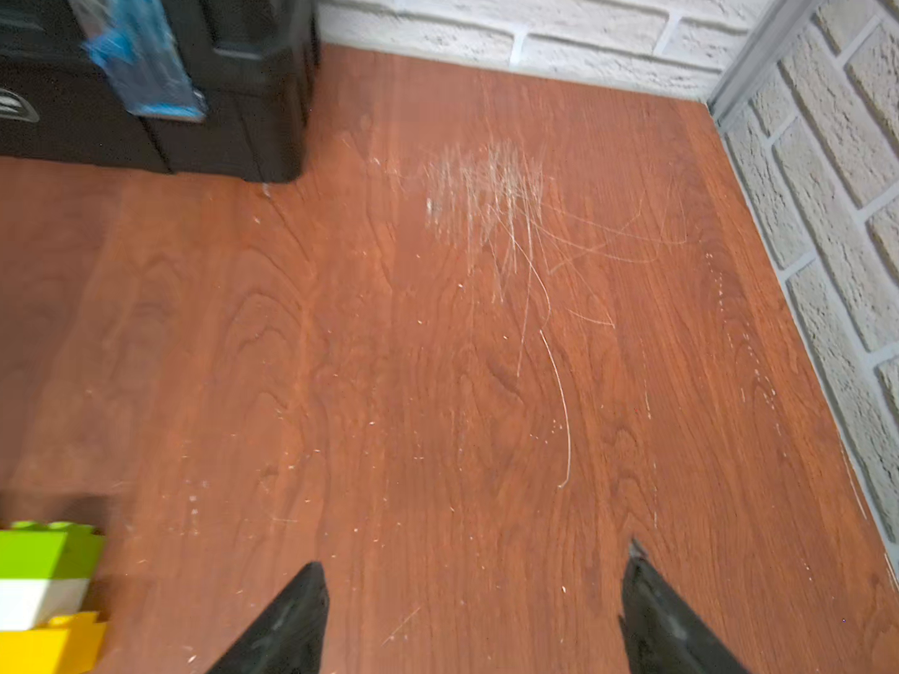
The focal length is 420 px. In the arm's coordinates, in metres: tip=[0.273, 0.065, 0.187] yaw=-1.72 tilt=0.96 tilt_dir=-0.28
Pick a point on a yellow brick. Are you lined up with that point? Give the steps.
Yellow brick: at (42, 655)
Where the gripper would land if lowered straight down: (431, 588)
Gap right in the picture ≈ -0.170 m
Gap up in the picture ≈ -0.027 m
Picture right, in the arm's axes = (cos(yaw), sin(yaw)) = (cos(-1.72), sin(-1.72)) = (-0.149, -0.989)
Picture up, in the arm's axes = (-sin(yaw), cos(yaw)) = (0.989, -0.149)
Move = gap right * picture right + gap up * picture up = -0.170 * (-0.149, -0.989) + (-0.027) * (0.989, -0.149) = (-0.001, 0.172) m
New position = tip + move = (0.273, 0.065) + (-0.001, 0.172) = (0.272, 0.237) m
Distance to move = sqrt((-0.001)^2 + 0.172^2) = 0.172 m
Lined up (within 0.02 m)? 0.172 >= 0.02, so no
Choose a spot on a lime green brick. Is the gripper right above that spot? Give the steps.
Lime green brick: at (59, 549)
Where the gripper would land if lowered straight down: (431, 588)
Gap right in the picture ≈ -0.179 m
Gap up in the picture ≈ 0.014 m
Picture right, in the arm's axes = (cos(yaw), sin(yaw)) = (cos(-1.72), sin(-1.72)) = (-0.149, -0.989)
Picture up, in the arm's axes = (-sin(yaw), cos(yaw)) = (0.989, -0.149)
Move = gap right * picture right + gap up * picture up = -0.179 * (-0.149, -0.989) + 0.014 * (0.989, -0.149) = (0.041, 0.175) m
New position = tip + move = (0.273, 0.065) + (0.041, 0.175) = (0.314, 0.240) m
Distance to move = sqrt(0.041^2 + 0.175^2) = 0.180 m
Lined up (within 0.02 m)? 0.180 >= 0.02, so no
